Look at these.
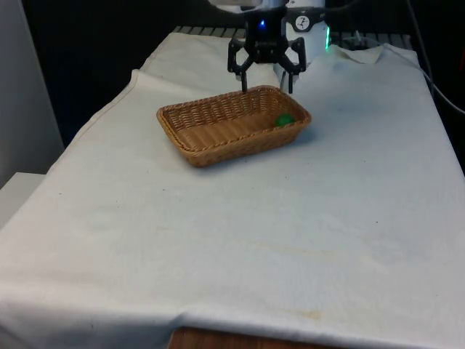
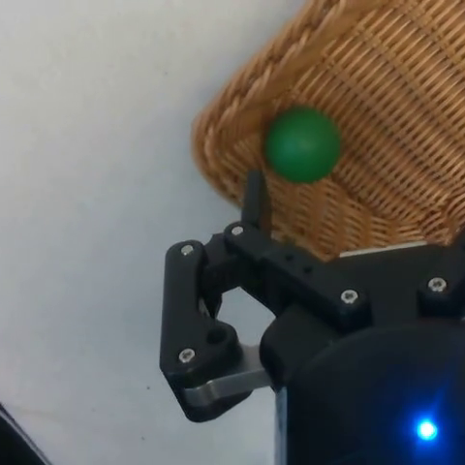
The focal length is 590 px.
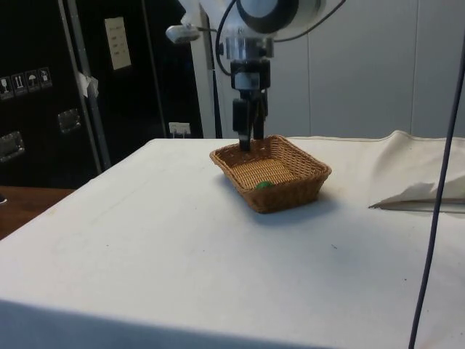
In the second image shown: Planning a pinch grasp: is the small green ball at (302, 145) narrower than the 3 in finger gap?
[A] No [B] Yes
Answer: B
